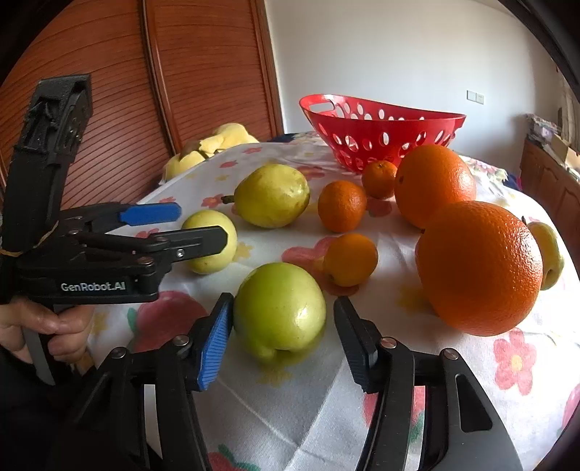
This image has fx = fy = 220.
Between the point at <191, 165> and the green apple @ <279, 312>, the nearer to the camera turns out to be the green apple @ <279, 312>.
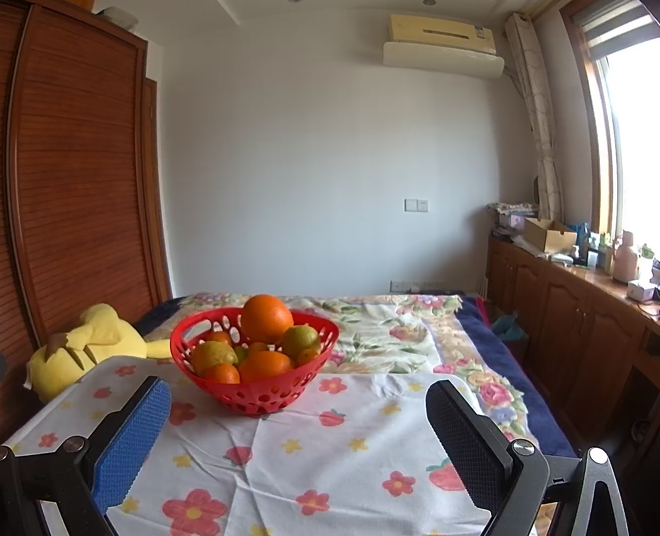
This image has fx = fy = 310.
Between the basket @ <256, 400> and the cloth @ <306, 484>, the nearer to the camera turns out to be the cloth.
